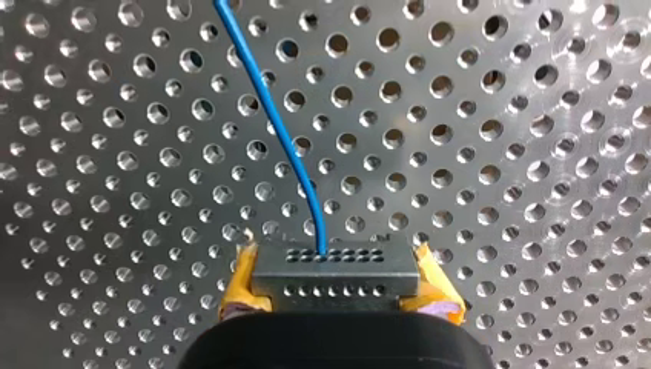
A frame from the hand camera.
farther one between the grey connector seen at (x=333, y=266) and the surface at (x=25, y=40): surface at (x=25, y=40)
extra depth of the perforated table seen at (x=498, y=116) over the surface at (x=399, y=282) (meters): 0.078
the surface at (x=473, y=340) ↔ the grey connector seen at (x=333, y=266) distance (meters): 0.042
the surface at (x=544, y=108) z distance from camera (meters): 0.188
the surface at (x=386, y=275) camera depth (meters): 0.113
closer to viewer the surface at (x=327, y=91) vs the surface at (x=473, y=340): surface at (x=473, y=340)
